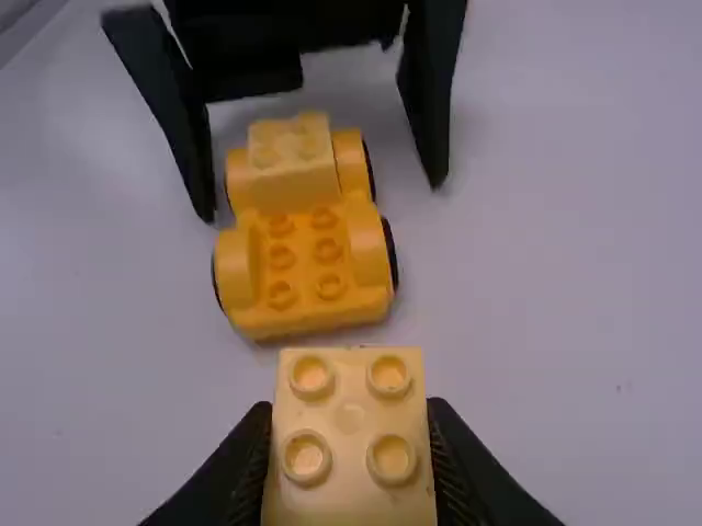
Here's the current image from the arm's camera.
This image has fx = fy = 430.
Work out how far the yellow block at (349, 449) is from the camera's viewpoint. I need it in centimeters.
Estimated at 8.1 centimeters.
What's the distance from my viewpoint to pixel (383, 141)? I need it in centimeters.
Its depth is about 22.0 centimeters.
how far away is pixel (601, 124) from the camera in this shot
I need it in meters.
Estimated at 0.208 meters.
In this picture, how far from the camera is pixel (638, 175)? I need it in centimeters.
Its depth is about 18.3 centimeters.
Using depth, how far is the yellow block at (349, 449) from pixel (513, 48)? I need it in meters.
approx 0.271 meters
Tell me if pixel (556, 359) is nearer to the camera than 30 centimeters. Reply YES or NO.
YES.
